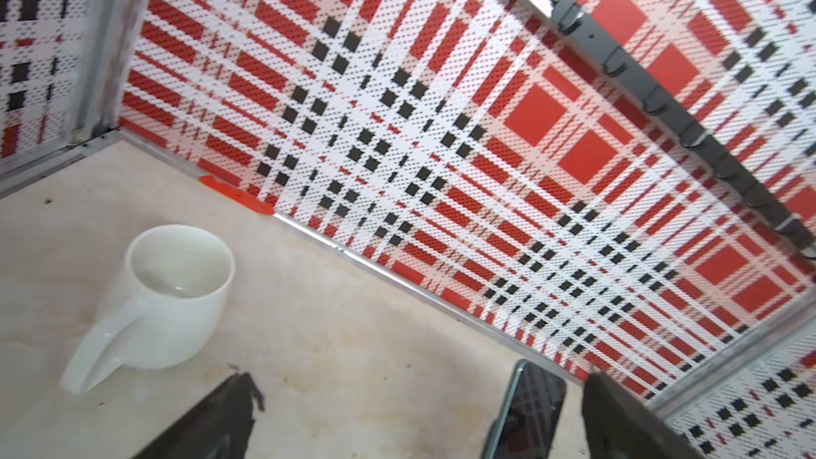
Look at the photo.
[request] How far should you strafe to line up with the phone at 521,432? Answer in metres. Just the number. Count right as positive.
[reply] 0.096
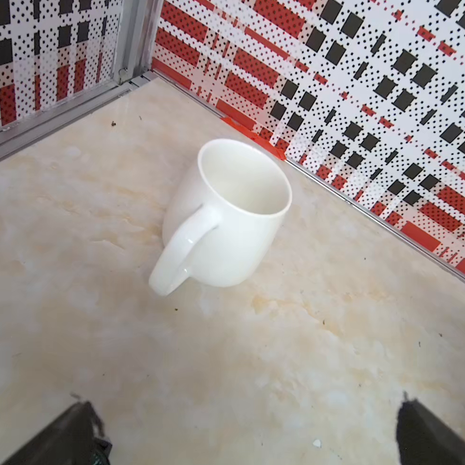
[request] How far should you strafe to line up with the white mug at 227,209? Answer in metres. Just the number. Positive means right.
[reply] -0.010
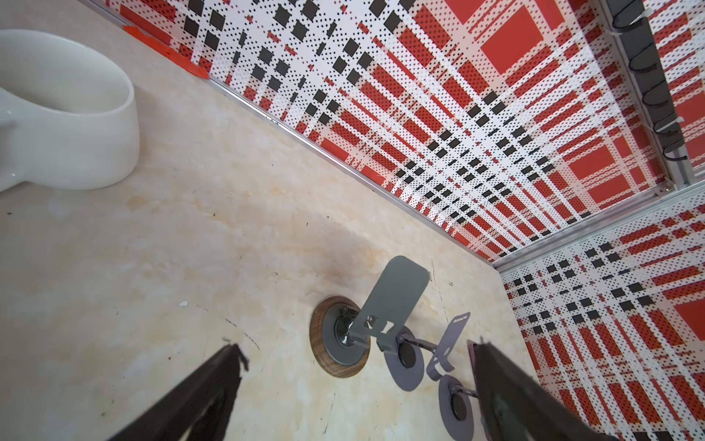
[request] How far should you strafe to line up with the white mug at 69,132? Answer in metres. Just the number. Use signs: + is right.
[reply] -0.213
